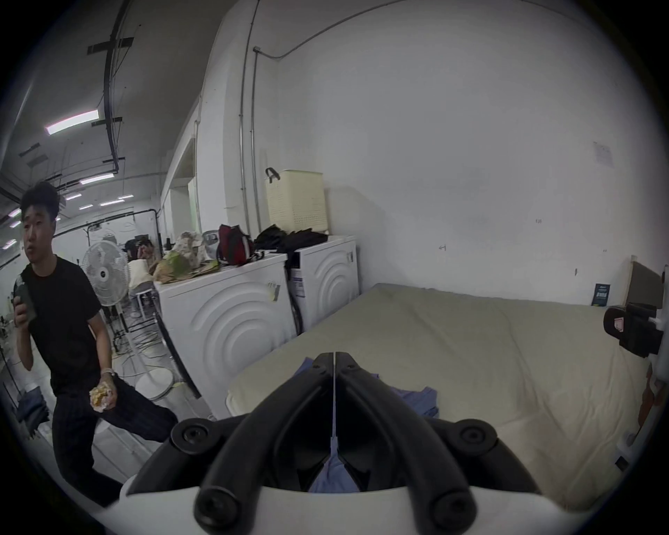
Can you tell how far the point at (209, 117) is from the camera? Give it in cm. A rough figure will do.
Somewhere near 132 cm.
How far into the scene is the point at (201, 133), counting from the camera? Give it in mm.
Close to 1449 mm.
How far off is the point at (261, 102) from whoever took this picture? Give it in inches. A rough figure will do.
It's 57 in away.
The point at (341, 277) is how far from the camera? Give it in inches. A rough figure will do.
Estimated at 50 in.
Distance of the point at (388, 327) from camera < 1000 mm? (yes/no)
Yes.
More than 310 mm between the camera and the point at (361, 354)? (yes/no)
Yes.
